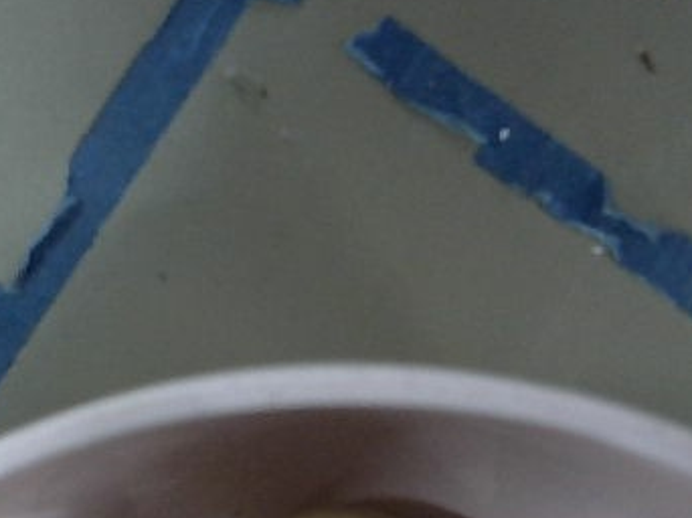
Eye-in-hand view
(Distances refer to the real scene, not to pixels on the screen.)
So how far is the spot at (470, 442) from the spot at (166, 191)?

about 6.1 centimeters

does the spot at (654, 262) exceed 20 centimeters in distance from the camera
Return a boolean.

false

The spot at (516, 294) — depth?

about 14.9 centimeters

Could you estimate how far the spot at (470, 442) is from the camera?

about 14.7 centimeters

